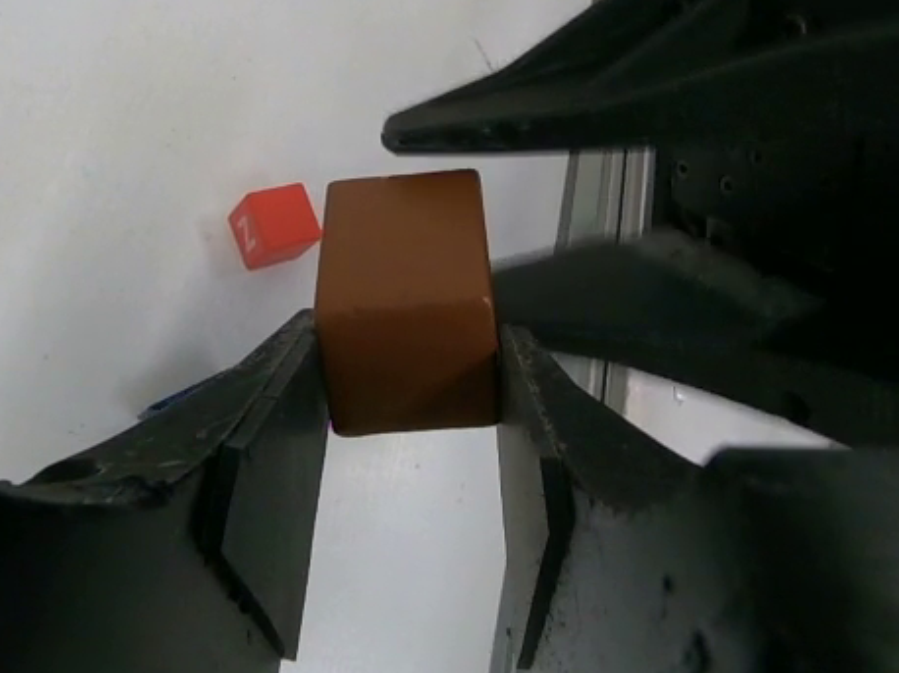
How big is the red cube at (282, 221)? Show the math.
True size ≈ 3.9 cm
Edge pixels: (234, 238), (312, 212)
Apparent size = √((312 - 234)² + (238 - 212)²) = 82 px
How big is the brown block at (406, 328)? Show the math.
True size ≈ 4.7 cm
Edge pixels: (394, 178), (414, 428)
Apparent size = √((414 - 394)² + (428 - 178)²) = 251 px
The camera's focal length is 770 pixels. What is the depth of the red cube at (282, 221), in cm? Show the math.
Distance from the camera = focal length × true size / apparent size = 770 × 3.9 / 82 = 36.6 cm
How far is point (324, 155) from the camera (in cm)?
41.6
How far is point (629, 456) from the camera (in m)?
0.081
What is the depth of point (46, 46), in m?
0.356
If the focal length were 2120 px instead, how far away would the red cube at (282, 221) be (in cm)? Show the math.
Distance from the camera = focal length × true size / apparent size = 2120 × 3.9 / 82 = 100.8 cm
